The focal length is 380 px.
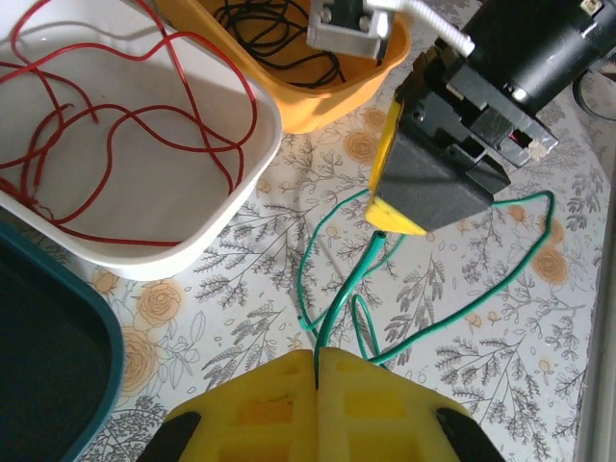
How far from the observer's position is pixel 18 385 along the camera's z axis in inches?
8.25

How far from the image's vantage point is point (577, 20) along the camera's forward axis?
146 mm

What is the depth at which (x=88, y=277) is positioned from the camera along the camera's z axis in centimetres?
24.6

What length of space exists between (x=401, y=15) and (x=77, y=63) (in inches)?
11.23

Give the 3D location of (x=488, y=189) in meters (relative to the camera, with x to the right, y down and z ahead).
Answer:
(0.086, -0.021, 0.181)

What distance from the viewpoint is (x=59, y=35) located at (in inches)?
12.03

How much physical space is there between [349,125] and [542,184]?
0.213 m

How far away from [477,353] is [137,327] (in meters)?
0.249

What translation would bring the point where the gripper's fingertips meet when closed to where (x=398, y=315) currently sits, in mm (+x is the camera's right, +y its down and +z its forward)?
(65, 30, 194)

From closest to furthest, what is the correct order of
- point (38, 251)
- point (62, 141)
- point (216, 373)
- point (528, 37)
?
point (528, 37) → point (38, 251) → point (216, 373) → point (62, 141)

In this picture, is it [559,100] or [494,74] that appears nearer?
[494,74]

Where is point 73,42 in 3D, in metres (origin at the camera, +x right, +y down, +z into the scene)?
(-0.198, -0.158, 0.309)

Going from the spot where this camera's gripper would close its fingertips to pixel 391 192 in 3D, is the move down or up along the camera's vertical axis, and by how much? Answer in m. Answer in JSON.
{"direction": "up", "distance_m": 0.054}

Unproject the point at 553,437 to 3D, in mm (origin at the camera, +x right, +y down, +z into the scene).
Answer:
(179, 152, 274)

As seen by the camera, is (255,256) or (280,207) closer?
(255,256)

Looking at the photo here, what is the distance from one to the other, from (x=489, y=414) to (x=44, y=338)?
30.1 centimetres

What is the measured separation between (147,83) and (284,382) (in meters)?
0.315

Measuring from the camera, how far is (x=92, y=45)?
0.286 metres

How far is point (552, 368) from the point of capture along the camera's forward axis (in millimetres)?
299

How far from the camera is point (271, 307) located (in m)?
0.267

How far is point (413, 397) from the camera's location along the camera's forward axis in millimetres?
68

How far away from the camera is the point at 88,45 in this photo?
0.939 ft

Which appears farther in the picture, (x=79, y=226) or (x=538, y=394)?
(x=538, y=394)

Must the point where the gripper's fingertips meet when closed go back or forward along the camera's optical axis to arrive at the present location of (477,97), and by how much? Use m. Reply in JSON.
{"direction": "forward", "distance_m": 0.059}

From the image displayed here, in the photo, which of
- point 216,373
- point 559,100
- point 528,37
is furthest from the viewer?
point 559,100

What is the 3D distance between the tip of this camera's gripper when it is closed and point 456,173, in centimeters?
12.2

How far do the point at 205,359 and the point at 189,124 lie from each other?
187 mm
